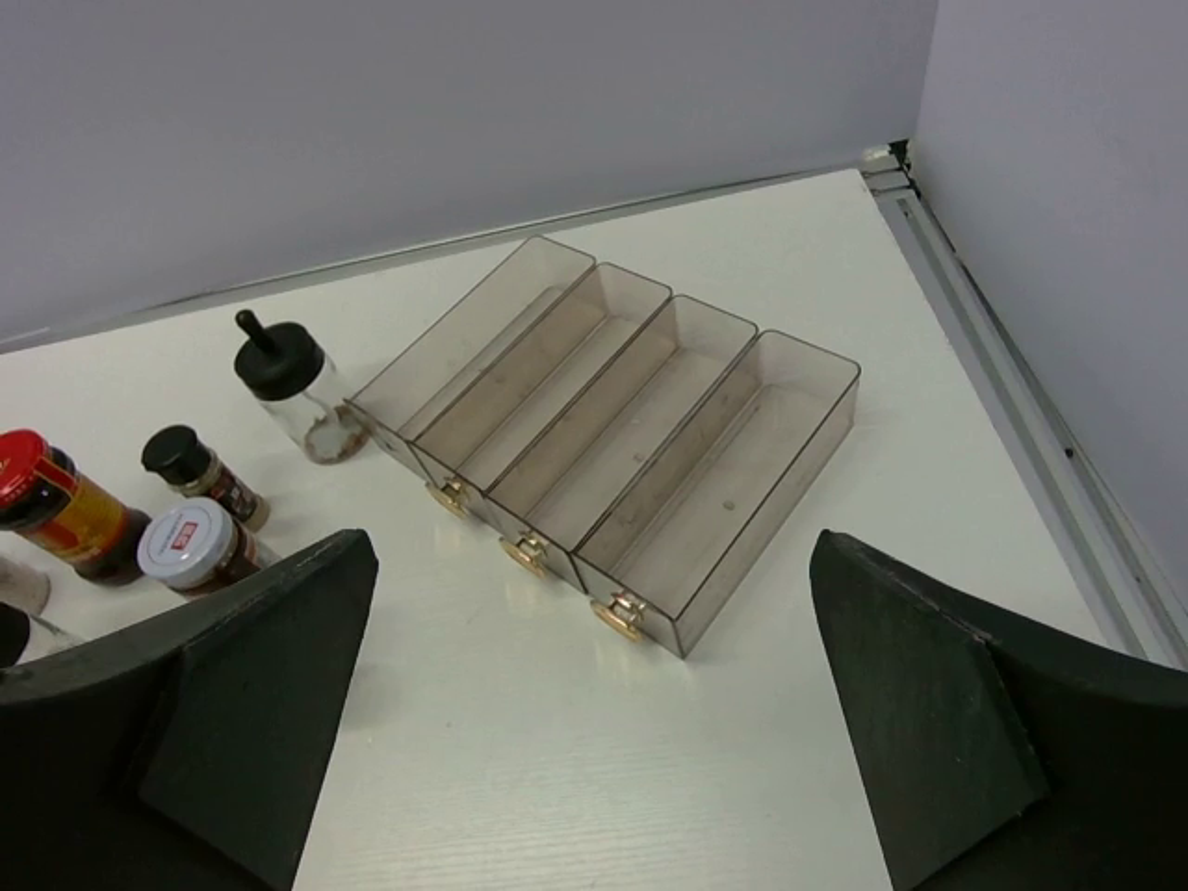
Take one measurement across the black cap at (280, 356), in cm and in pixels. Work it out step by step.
Real size: about 6.4 cm
Opposite edges: (236, 354), (324, 358)
Size in pixels = sqrt((324 - 236)^2 + (358 - 354)^2) = 88 px
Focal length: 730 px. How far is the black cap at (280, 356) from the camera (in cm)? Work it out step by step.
Distance from the camera = focal length * real size / size in pixels = 730 * 6.4 / 88 = 53.1 cm
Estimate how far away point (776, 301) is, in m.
0.624
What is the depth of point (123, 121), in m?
0.660
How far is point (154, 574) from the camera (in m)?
0.464
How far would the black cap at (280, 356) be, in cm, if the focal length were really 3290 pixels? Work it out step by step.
Distance from the camera = focal length * real size / size in pixels = 3290 * 6.4 / 88 = 239.3 cm
